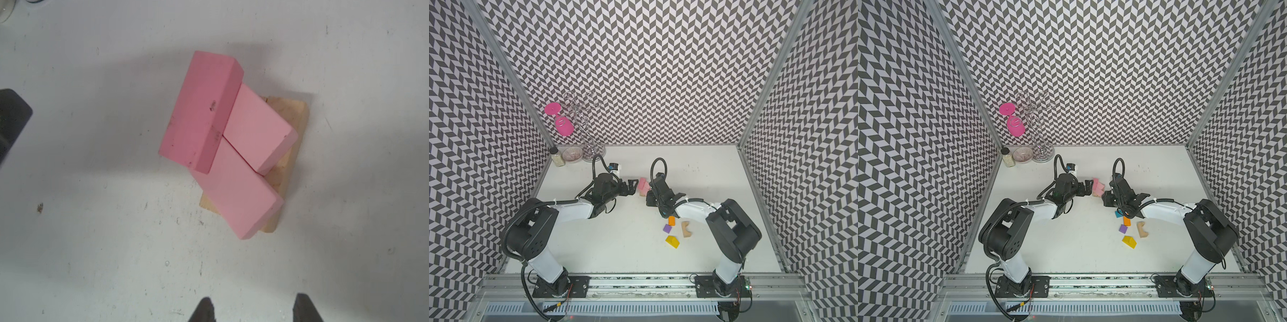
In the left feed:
Straight-line distance, pixel (401, 281) to the darker pink slab located at (199, 113): 13 cm.
From the viewpoint of this photo, the darker pink slab located at (199, 113) is 14 cm away.
Pixel (323, 222) has a depth from the camera of 13 cm.
Pixel (401, 281) has a depth from the camera of 11 cm.
The camera sees pixel (400, 234) at a depth of 11 cm.
The photo places pixel (94, 132) at a depth of 23 cm.
Relative to the camera, pixel (211, 16) sits at a depth of 20 cm.
Seen from the camera, pixel (99, 215) lies at a depth of 21 cm.
